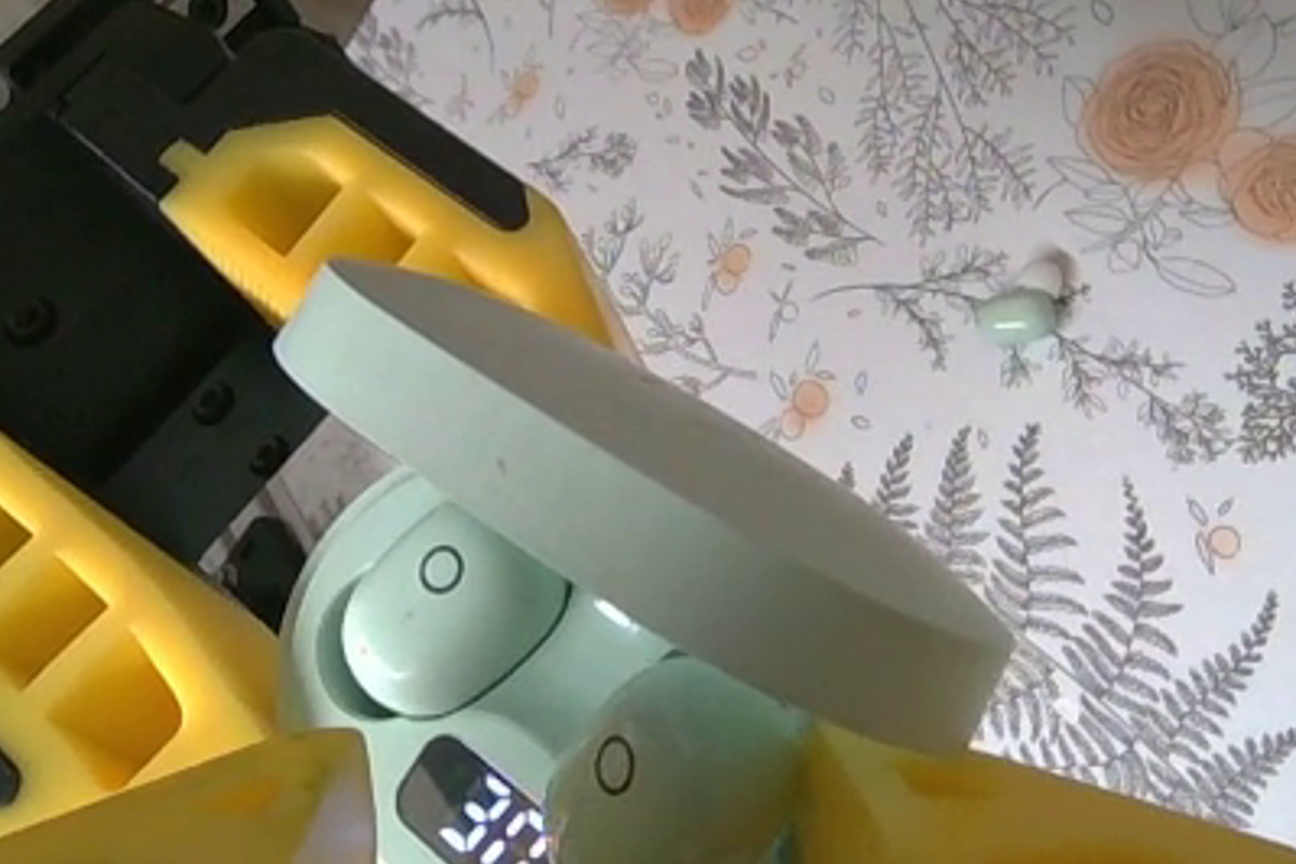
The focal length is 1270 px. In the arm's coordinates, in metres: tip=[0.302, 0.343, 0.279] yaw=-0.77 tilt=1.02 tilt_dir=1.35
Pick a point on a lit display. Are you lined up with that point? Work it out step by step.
Lit display: pixel (492, 833)
Where the gripper would land, going straight down: (590, 781)
Offset right in the image ≈ -0.014 m
Offset up in the image ≈ -0.004 m
Image right, in the arm's axes = (cos(yaw), sin(yaw)) = (cos(-0.77), sin(-0.77)) = (0.718, -0.696)
Image up, in the arm's axes = (-sin(yaw), cos(yaw)) = (0.696, 0.718)
Move = offset right * image right + offset up * image up = -0.014 * (0.718, -0.696) + (-0.004) * (0.696, 0.718) = (-0.013, 0.007) m
New position = tip + move = (0.302, 0.343) + (-0.013, 0.007) = (0.289, 0.350) m
Distance to move = sqrt((-0.013)^2 + 0.007^2) = 0.015 m
Lined up (within 0.02 m)? 0.015 < 0.02, so yes
